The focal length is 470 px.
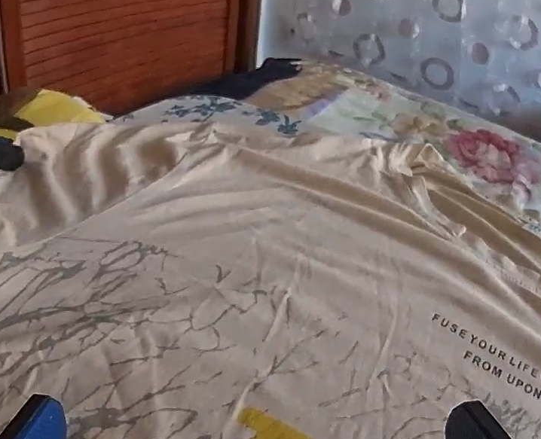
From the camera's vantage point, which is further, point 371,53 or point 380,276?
point 371,53

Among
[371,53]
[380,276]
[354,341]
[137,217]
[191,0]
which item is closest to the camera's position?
[354,341]

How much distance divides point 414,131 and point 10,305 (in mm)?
1059

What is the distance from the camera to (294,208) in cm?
27.8

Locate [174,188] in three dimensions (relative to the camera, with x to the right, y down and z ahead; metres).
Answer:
(-0.060, -0.020, 0.287)

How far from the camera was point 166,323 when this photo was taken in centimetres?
19.5

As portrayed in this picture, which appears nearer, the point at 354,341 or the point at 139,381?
the point at 139,381

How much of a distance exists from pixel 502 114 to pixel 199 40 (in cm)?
134.0

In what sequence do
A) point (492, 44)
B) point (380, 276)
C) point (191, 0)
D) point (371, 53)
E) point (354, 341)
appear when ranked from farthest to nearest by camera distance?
1. point (371, 53)
2. point (492, 44)
3. point (191, 0)
4. point (380, 276)
5. point (354, 341)

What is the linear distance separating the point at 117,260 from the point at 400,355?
14.5 cm

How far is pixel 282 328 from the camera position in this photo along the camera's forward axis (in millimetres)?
200

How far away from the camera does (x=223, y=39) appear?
1.226m

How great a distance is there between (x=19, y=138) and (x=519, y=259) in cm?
35.0

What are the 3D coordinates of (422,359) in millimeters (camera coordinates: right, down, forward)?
(67, 60, 189)

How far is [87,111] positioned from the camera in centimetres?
57.8

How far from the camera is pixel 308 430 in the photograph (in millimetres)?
158

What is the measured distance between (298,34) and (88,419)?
7.318 ft

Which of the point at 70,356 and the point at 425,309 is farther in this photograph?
the point at 425,309

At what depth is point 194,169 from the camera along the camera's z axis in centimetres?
30.1

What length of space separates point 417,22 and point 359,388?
1976 mm

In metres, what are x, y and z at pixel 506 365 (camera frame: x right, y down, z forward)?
(0.110, 0.065, 0.188)

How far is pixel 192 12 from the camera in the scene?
106.9cm

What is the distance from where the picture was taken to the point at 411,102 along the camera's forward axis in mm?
1279
